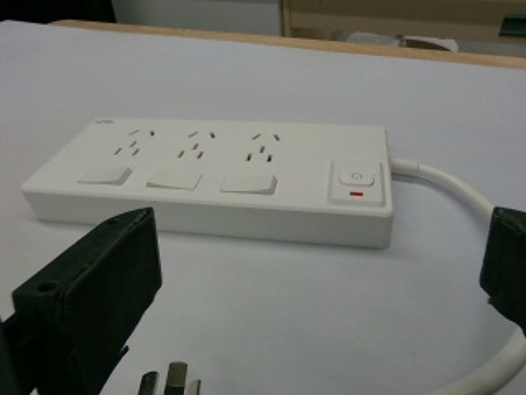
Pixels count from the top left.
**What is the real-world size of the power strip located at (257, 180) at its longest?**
Somewhere around 21.0 cm.

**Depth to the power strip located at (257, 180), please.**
Close to 19.7 cm.

